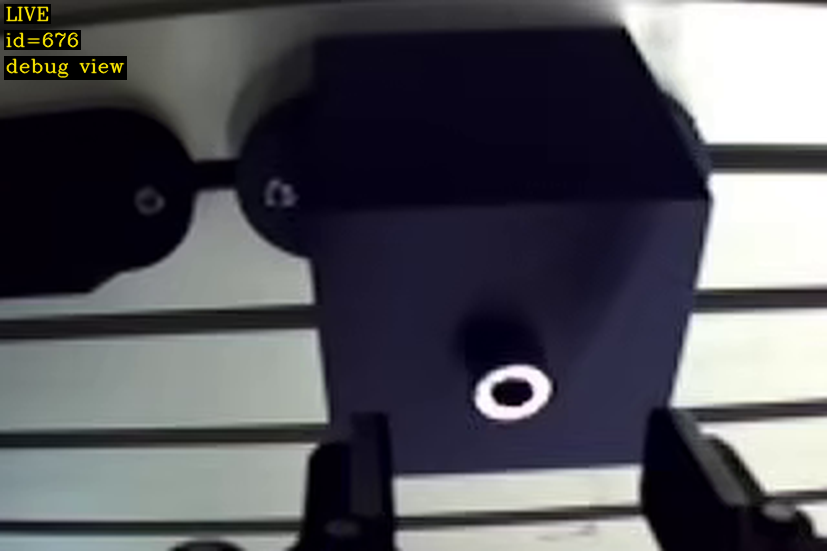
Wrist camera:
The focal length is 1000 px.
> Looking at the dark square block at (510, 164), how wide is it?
about 7.5 cm
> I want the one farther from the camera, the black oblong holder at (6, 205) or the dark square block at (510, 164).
the black oblong holder
